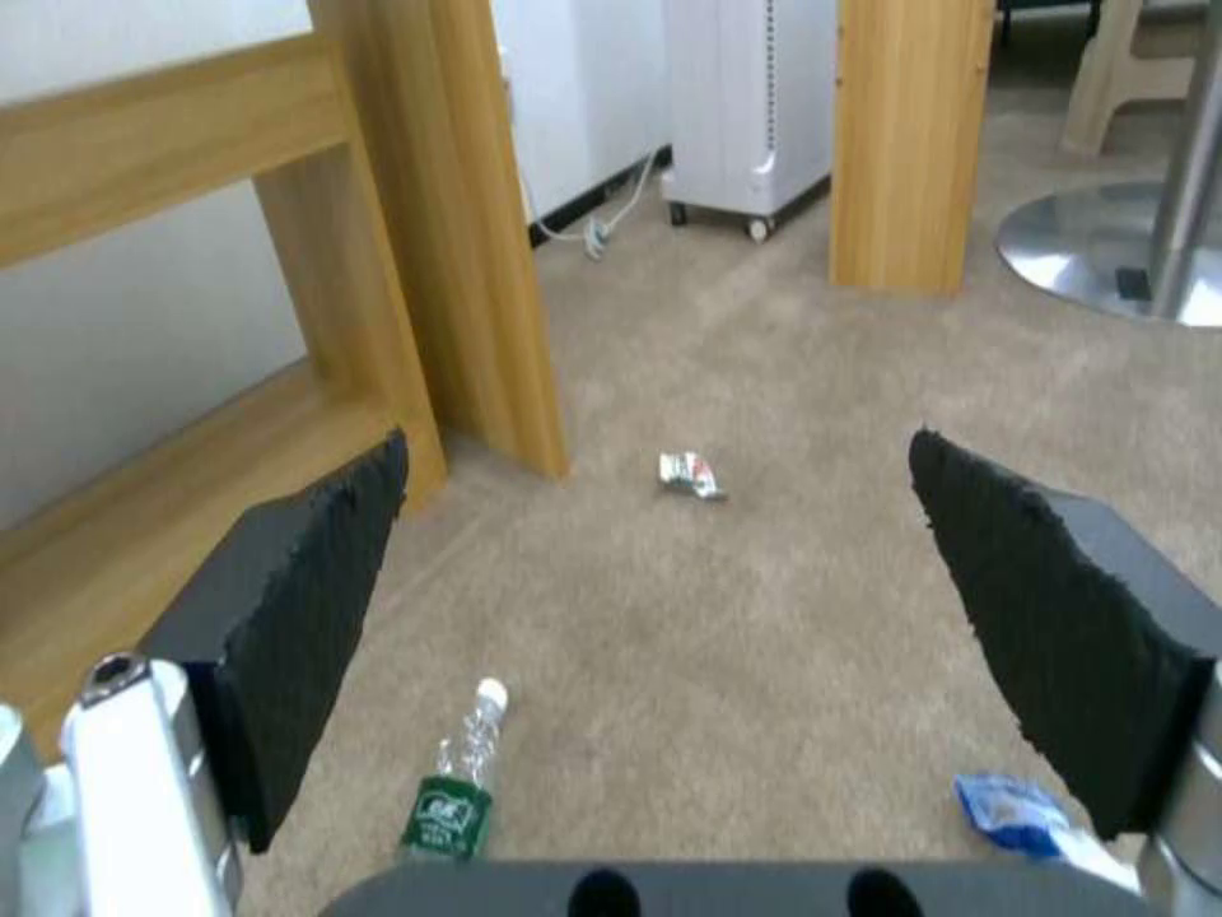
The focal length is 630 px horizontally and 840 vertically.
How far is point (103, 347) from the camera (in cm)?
97.8
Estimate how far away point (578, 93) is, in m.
1.660
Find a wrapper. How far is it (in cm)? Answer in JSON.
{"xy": [689, 476], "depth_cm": 80.1}
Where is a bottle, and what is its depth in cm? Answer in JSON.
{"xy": [456, 782], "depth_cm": 51.7}
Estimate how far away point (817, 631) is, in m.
0.623
